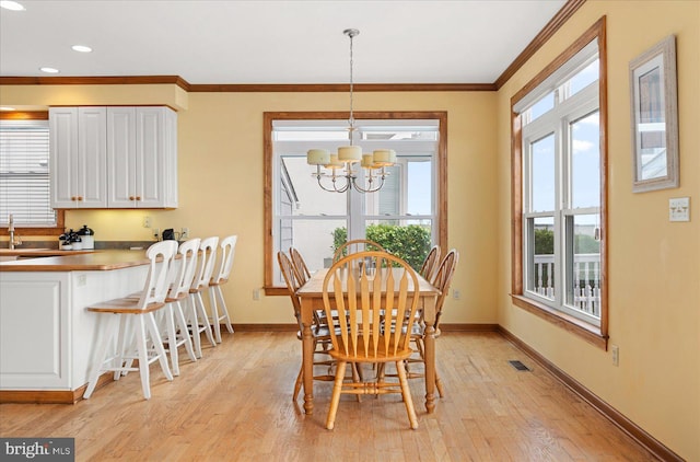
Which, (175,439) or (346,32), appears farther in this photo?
(346,32)

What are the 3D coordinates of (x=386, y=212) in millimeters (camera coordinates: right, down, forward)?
(404, -199, 5555)

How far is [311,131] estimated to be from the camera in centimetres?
556

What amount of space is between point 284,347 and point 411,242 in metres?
1.84

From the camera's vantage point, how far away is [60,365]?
3.12m

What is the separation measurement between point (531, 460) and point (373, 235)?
3413 millimetres

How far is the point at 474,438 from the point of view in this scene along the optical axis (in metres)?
2.59

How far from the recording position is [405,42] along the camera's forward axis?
4.12 m

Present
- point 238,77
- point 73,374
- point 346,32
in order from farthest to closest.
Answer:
1. point 238,77
2. point 346,32
3. point 73,374

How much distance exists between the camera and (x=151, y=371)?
12.7 ft

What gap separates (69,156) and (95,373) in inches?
112

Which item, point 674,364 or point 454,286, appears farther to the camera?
point 454,286

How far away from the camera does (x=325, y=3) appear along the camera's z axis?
3.43 meters

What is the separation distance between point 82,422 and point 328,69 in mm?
3558

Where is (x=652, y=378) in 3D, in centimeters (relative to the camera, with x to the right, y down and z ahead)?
(147, 71, 244)

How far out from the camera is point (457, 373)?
3.75 meters

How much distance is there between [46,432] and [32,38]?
311cm

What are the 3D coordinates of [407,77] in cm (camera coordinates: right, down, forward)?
(58, -155, 509)

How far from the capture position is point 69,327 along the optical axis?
3.10 m

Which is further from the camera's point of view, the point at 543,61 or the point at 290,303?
the point at 290,303

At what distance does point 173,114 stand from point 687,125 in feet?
15.2

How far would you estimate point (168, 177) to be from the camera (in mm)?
5234

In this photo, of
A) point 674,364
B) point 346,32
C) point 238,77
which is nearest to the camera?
point 674,364
